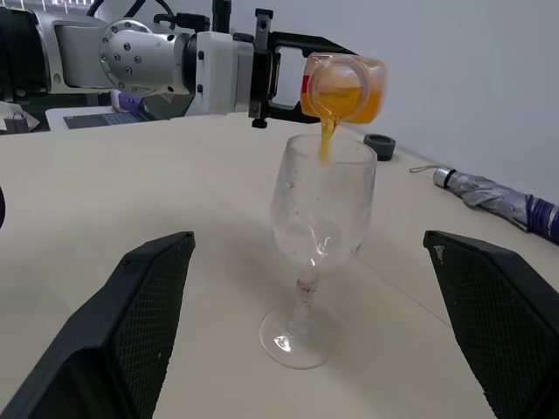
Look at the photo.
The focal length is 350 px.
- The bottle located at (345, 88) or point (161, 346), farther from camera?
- The bottle located at (345, 88)
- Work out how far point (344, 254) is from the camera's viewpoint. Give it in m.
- 0.228 m
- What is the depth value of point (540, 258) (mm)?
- 436 mm
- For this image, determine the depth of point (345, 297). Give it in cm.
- 34.4 cm
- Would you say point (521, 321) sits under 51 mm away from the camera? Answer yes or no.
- No
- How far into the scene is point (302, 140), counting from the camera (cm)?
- 21.8 cm
